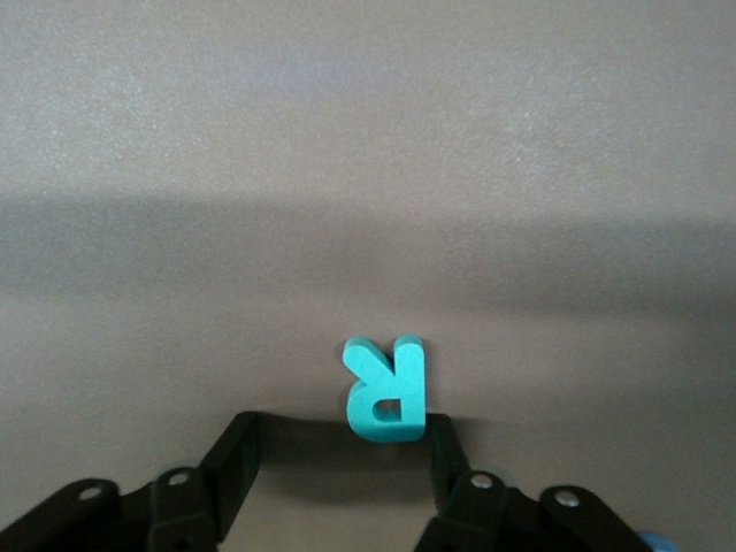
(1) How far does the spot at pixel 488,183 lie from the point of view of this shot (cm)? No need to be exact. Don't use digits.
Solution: fourteen centimetres
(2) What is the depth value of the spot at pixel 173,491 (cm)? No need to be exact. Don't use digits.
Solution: eleven centimetres
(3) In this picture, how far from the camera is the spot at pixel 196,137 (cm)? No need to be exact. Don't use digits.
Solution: thirteen centimetres
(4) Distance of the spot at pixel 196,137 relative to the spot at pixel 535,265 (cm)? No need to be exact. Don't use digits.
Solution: eleven centimetres
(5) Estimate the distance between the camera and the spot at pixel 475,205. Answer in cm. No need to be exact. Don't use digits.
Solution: fourteen centimetres
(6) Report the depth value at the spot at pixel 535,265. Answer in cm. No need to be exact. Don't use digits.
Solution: fourteen centimetres
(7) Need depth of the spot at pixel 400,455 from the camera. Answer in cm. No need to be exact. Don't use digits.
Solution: fifteen centimetres
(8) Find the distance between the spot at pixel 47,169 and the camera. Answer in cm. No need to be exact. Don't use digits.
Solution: thirteen centimetres
